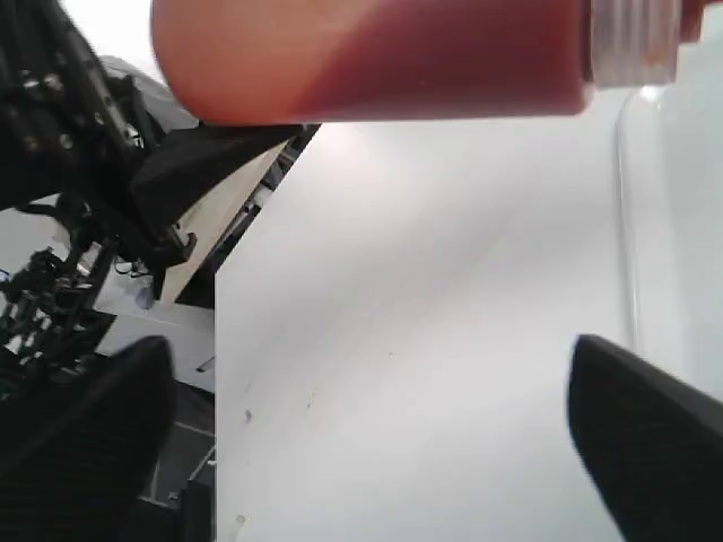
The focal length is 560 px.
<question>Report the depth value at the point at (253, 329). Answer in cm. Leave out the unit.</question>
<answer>66.0</answer>
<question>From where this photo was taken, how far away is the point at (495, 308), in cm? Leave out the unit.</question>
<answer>33.5</answer>
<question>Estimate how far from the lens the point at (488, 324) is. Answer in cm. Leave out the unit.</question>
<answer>33.2</answer>
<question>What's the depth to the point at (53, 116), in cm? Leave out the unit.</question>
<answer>20.0</answer>
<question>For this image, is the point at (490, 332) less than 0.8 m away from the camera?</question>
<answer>yep</answer>
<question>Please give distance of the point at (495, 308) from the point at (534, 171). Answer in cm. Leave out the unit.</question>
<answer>10.6</answer>
